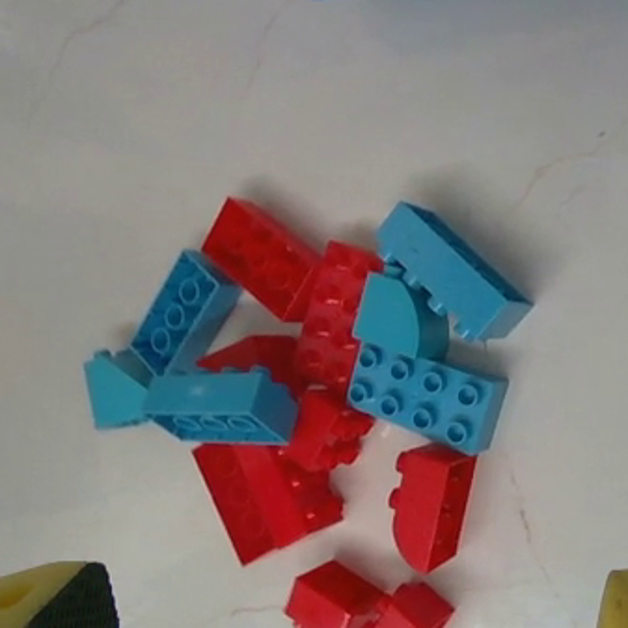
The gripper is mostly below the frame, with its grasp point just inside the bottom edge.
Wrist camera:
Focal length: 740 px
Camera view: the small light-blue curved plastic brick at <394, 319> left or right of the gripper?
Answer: Right.
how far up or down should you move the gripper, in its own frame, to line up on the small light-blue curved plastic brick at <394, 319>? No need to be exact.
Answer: Down 57mm.
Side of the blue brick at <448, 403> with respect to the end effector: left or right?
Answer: Right.
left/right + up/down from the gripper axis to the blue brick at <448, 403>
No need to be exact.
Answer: Right 40mm, then down 88mm.
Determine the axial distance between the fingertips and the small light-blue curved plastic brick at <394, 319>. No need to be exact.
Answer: 205mm.
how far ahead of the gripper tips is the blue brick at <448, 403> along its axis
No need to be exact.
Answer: 189mm.
